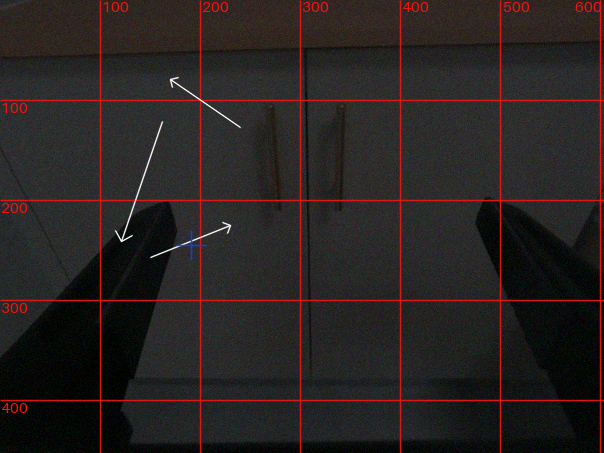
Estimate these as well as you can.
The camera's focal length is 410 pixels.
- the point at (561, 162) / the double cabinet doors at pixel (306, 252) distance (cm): 36
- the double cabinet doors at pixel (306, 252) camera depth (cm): 62
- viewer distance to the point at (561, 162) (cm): 52
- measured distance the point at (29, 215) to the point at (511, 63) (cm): 65
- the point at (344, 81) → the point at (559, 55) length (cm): 23
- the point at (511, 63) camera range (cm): 45
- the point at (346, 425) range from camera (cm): 85
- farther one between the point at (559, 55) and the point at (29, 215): point at (29, 215)
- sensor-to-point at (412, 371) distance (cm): 82
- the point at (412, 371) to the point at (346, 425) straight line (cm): 18
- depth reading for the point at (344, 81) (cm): 46
